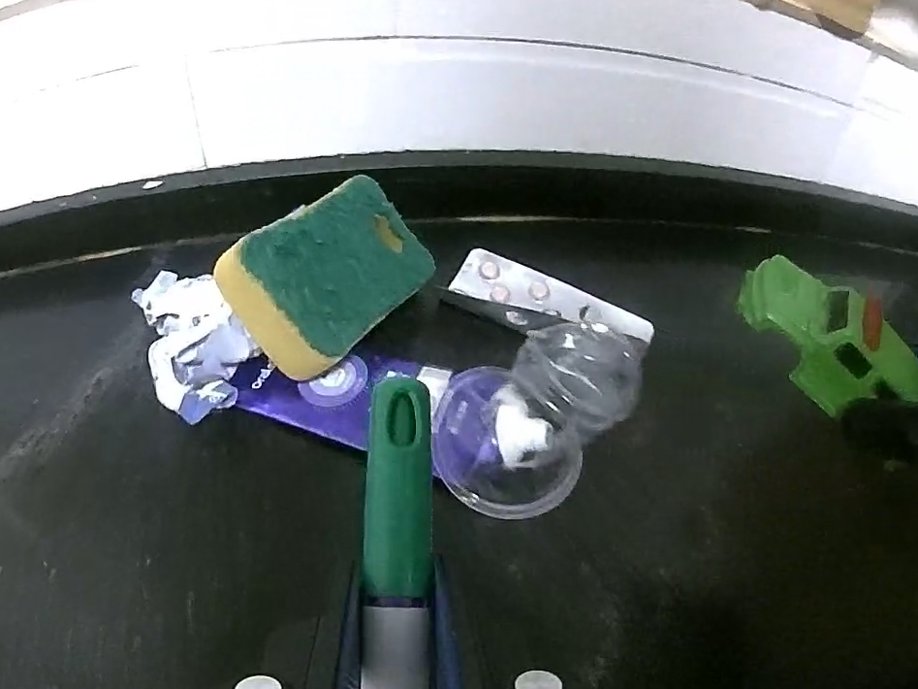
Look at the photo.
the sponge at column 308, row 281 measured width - 6.1 centimetres
